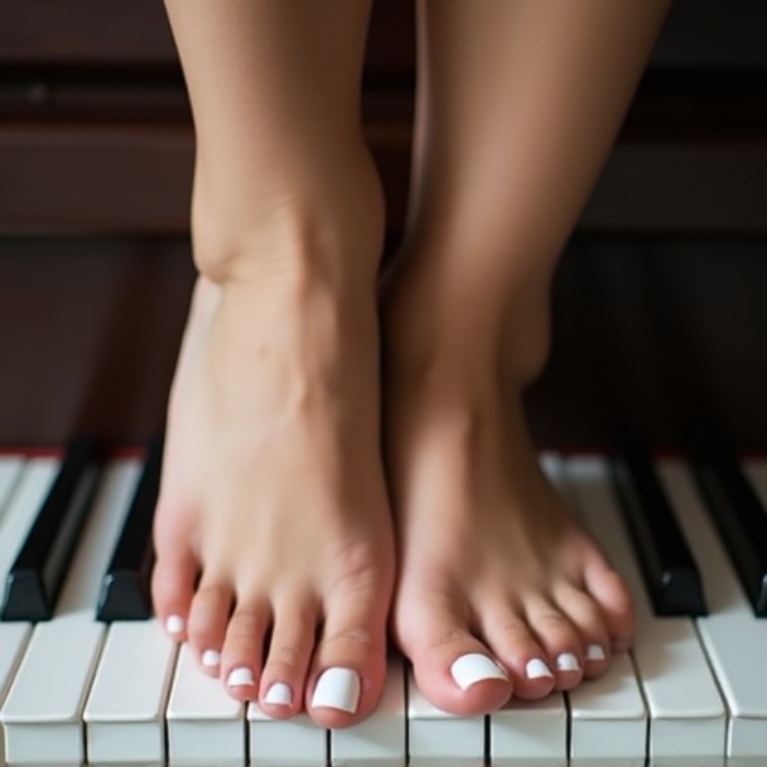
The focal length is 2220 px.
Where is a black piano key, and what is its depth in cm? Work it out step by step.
Position in the image: (134, 550)
Opposite edges: (119, 619), (158, 438)
Size in pixels = √((158 - 119)² + (619 - 438)²) = 185 px
Actual size ≈ 6.0 cm
Depth = focal length × actual size / size in pixels = 2220 × 6.0 / 185 = 72.0 cm
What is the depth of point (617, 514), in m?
0.778
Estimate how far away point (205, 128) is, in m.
0.697
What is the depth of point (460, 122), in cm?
72.8
